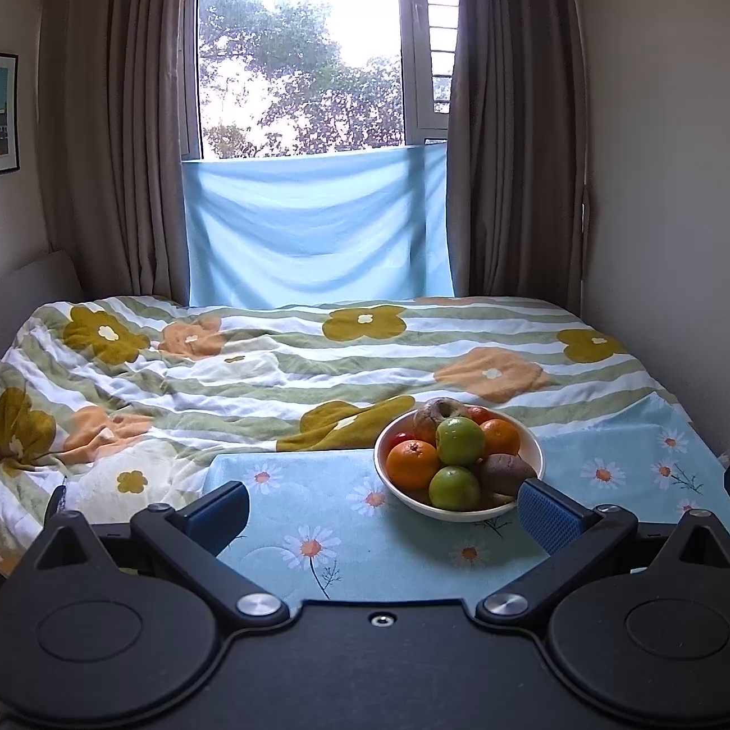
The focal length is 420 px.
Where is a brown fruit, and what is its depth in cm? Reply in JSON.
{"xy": [507, 470], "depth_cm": 41.1}
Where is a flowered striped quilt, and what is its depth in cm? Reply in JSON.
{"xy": [288, 371], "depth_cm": 111.0}
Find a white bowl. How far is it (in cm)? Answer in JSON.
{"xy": [534, 447], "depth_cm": 48.3}
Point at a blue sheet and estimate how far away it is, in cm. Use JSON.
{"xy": [316, 236], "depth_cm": 163.9}
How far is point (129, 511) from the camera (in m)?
0.664
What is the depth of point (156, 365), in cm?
112.8
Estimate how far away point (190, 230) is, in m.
1.559
